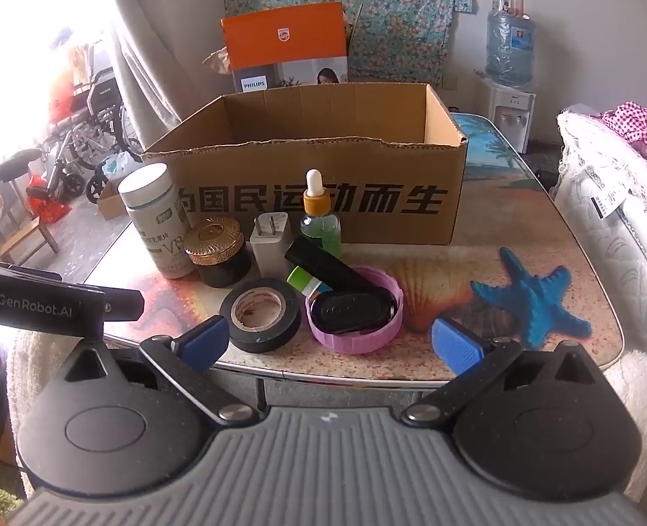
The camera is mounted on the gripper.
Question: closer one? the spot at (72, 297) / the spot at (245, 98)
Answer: The spot at (72, 297), it seems.

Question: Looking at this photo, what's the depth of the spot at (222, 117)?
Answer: I'd say 43.9 centimetres.

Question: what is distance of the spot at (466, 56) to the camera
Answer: It's roughly 136.2 centimetres from the lens.

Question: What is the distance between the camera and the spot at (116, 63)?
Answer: I'd estimate 104.8 centimetres.

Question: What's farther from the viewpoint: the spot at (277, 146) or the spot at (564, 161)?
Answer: It's the spot at (564, 161).

